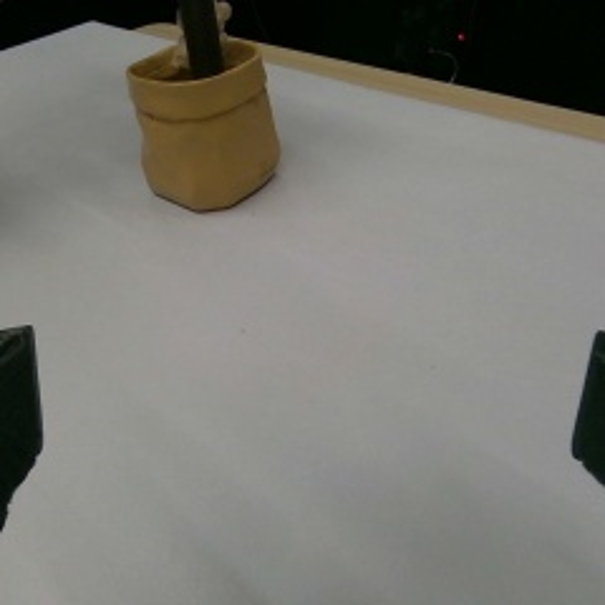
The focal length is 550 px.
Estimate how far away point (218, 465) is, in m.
0.199
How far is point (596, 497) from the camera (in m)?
0.177
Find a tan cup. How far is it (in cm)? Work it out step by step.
Location: (210, 147)
Edge pixels: (145, 137), (272, 115)
Span in pixels = sqrt((272 - 145)**2 + (137 - 115)**2) = 129 px
Actual span ~ 7.4 cm
Depth = focal length * actual span / span in pixels = 550 * 7.4 / 129 = 31.6 cm
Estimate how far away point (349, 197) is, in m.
0.328
